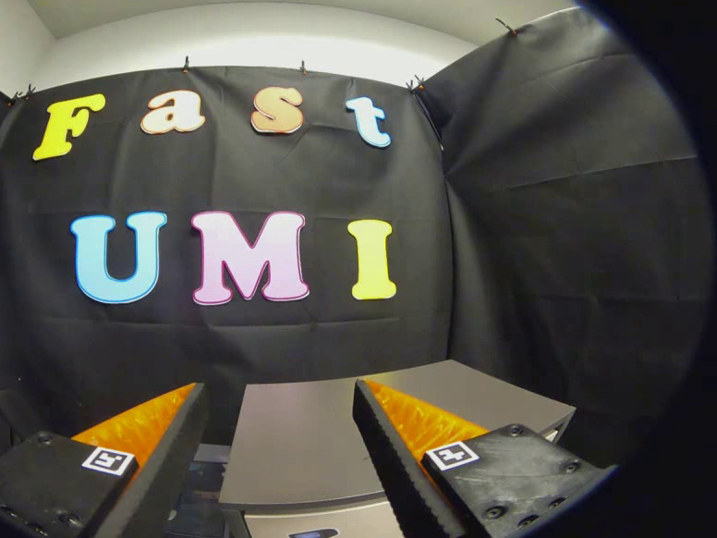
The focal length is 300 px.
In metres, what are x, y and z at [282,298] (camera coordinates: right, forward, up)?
(-0.235, 0.919, -0.105)

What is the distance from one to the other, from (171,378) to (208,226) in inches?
22.27

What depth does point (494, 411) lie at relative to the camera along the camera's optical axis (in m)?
0.298

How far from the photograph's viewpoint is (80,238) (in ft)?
2.149

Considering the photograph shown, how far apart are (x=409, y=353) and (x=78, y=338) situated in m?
1.126

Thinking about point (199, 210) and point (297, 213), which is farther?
point (297, 213)

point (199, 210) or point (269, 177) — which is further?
point (269, 177)

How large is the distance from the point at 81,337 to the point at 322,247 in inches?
34.39

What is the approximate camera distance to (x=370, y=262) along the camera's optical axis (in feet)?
3.421

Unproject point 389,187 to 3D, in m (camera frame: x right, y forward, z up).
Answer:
(0.128, 1.108, 0.348)

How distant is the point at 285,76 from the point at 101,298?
121.9 centimetres

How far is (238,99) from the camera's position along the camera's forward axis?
3.030 ft

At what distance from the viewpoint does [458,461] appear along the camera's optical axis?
0.072 meters

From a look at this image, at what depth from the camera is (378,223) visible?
1071 mm

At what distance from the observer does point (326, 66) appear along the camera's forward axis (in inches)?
43.55

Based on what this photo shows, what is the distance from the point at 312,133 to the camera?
1022mm

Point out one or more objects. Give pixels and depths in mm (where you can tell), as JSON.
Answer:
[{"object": "grey washing machine", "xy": [320, 537]}, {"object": "black cloth wall", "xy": [236, 343], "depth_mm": 840}]
